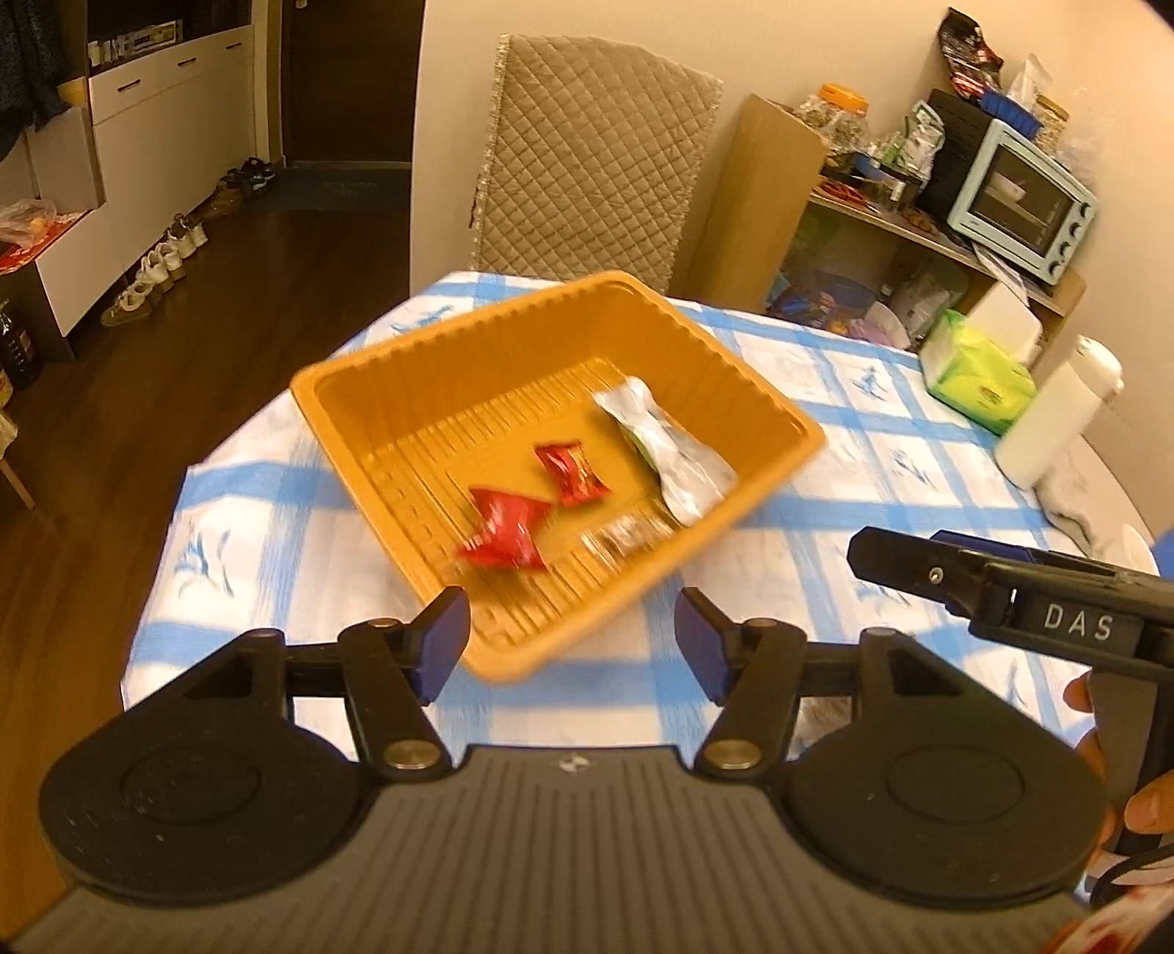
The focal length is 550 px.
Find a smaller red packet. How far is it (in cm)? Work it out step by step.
Pixel: (571, 473)
Endpoints: (558, 443), (588, 503)
Apparent span = sqrt((588 - 558)**2 + (503 - 443)**2) = 67 px
Physical span ~ 4.3 cm
Distance from the camera = focal length * physical span / apparent span = 550 * 4.3 / 67 = 35.3 cm
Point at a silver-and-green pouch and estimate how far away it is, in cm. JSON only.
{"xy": [664, 458], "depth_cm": 36.0}
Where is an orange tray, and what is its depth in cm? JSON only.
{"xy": [352, 388], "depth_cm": 31.1}
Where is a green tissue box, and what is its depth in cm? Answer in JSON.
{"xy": [980, 374], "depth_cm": 48.7}
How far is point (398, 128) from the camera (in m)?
2.308
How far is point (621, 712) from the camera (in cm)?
26.5
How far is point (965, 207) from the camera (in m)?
0.861
